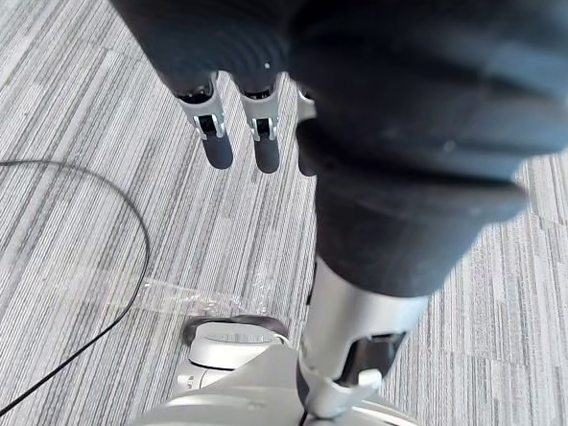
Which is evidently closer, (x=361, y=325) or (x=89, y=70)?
(x=361, y=325)

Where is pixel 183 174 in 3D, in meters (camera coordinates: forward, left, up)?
(0.635, 0.210, 0.082)

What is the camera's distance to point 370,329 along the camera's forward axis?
67 mm

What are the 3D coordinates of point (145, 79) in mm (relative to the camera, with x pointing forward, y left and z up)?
(675, 304, 295)

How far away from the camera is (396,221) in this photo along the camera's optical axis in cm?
4.8

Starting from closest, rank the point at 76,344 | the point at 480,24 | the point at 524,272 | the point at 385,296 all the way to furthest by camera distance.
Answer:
1. the point at 480,24
2. the point at 385,296
3. the point at 76,344
4. the point at 524,272

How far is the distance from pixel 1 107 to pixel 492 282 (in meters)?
1.214

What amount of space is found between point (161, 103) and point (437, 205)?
0.729m

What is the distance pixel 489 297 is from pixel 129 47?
110.9 centimetres

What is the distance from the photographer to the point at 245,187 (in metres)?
0.667

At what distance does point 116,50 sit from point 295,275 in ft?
2.080

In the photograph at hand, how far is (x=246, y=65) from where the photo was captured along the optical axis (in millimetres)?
66

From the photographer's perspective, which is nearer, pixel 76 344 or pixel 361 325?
pixel 361 325

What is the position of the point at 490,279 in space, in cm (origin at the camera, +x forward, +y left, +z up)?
(80.2, -59.4, -19.1)

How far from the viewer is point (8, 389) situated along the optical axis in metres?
0.477

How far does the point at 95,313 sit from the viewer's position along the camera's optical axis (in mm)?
529

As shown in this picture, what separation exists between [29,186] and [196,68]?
653 millimetres

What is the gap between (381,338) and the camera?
0.226 ft

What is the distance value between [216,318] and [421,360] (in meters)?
0.493

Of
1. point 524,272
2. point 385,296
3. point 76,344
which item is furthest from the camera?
point 524,272

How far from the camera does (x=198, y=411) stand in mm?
125

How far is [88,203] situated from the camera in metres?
0.573
